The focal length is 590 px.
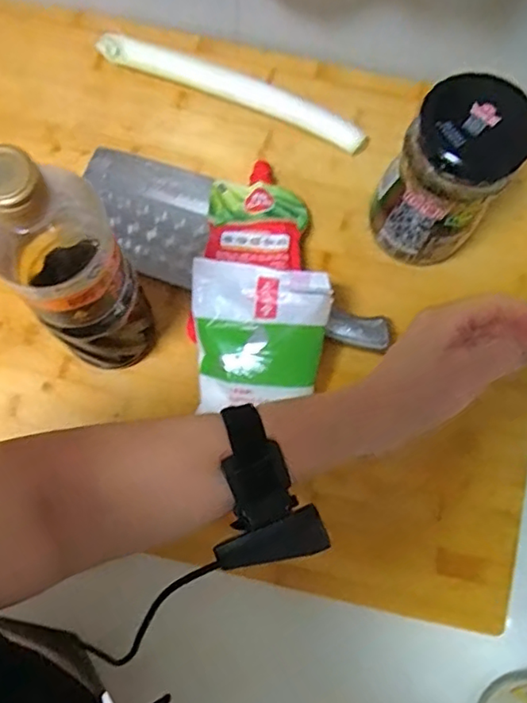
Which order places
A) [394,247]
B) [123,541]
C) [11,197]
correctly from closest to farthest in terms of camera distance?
1. [11,197]
2. [123,541]
3. [394,247]

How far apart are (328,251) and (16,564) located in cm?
40.3

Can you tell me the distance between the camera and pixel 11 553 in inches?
10.89

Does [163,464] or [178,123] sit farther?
[178,123]

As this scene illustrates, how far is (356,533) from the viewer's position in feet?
1.67

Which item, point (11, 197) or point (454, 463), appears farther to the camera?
point (454, 463)

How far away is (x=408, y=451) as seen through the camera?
524 mm

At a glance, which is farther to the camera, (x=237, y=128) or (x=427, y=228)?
(x=237, y=128)

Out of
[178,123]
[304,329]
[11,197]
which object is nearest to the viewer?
[11,197]

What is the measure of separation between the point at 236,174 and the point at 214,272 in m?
0.15

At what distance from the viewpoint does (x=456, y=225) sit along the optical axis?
49.8 cm

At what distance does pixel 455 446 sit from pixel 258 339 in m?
0.20

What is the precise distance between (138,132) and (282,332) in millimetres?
284

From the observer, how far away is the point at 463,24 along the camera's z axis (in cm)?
57.2

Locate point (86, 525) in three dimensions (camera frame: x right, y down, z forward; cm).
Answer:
(-9.3, 9.1, 29.5)

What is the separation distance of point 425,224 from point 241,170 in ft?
0.64

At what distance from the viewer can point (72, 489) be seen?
29.1cm

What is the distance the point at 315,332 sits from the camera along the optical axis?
48.8 centimetres

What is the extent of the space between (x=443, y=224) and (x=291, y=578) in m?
0.32

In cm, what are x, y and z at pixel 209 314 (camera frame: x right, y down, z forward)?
(-4.6, -3.0, 48.7)

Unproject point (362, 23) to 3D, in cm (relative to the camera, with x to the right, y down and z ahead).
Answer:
(9.0, -30.2, 58.2)

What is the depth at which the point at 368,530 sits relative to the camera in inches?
20.15

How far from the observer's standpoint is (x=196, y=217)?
1.858 feet
